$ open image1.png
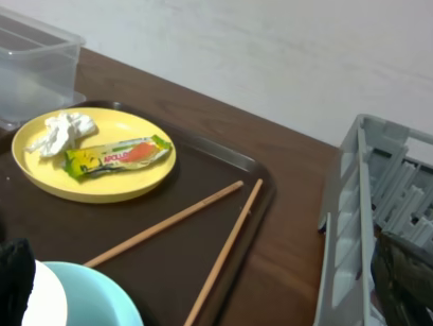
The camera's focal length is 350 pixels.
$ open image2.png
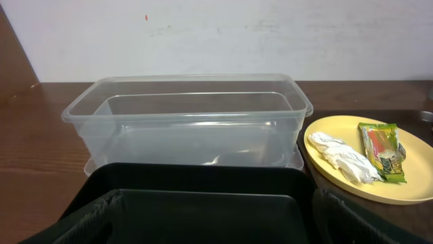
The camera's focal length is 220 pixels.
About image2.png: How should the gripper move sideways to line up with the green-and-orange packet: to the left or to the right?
right
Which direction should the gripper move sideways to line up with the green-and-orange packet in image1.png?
left
